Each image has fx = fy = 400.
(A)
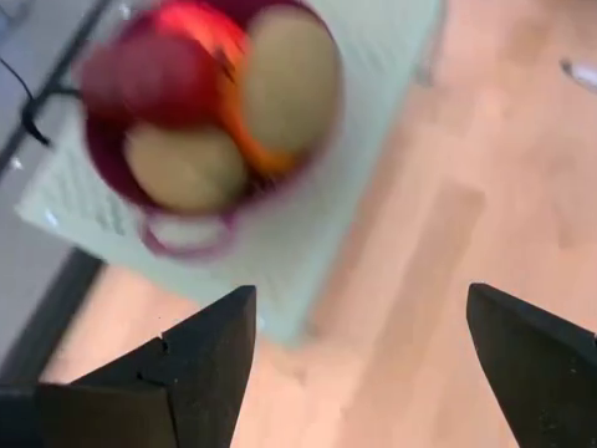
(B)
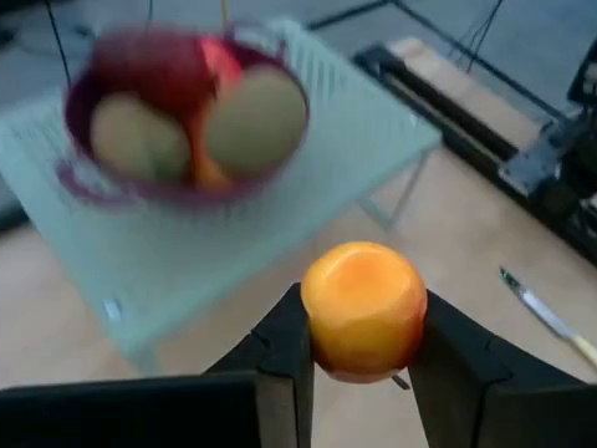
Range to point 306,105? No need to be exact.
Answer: 242 mm
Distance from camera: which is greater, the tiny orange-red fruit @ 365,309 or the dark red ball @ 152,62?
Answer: the dark red ball
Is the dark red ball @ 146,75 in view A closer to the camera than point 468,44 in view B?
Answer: yes
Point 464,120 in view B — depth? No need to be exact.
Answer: 599 mm
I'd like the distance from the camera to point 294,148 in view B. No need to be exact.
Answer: 241 mm
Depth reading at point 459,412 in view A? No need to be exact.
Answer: 360 mm
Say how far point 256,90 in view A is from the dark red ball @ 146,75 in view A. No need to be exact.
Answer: 54 mm
